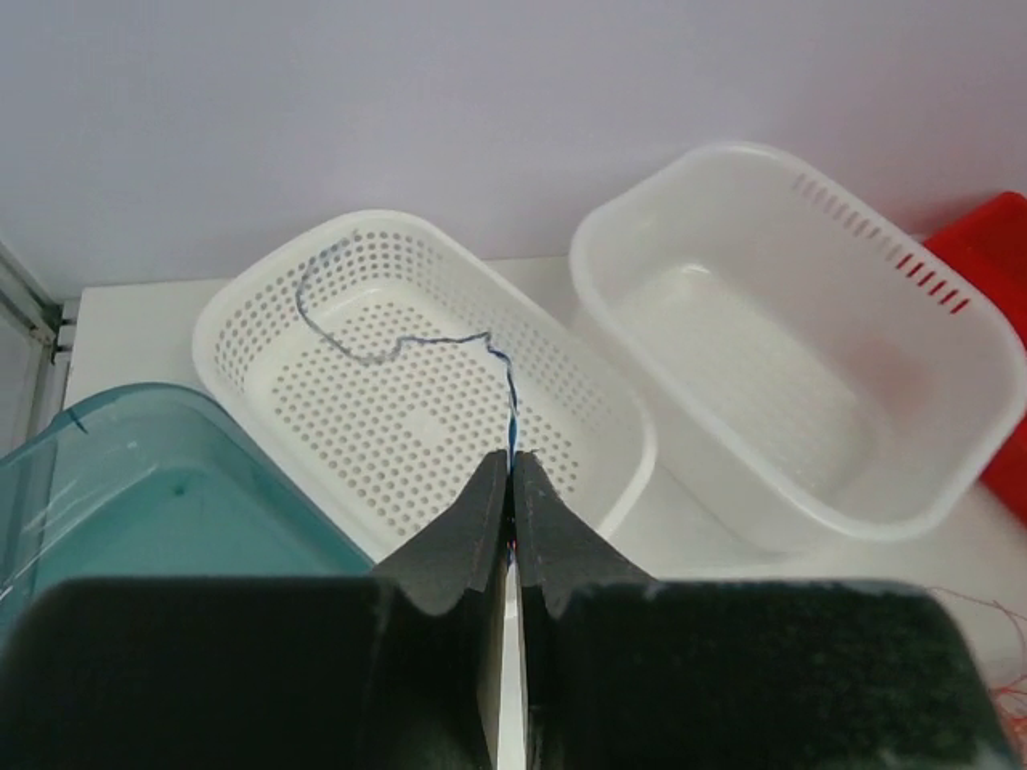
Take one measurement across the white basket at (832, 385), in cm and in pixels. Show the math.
Physical size ~ 34.3 cm
Opposite edges: (604, 206), (958, 493)
Apparent size = sqrt((958 - 604)**2 + (493 - 206)**2) = 456 px
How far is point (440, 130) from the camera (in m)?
0.522
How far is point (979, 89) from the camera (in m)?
0.571
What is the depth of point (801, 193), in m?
0.578
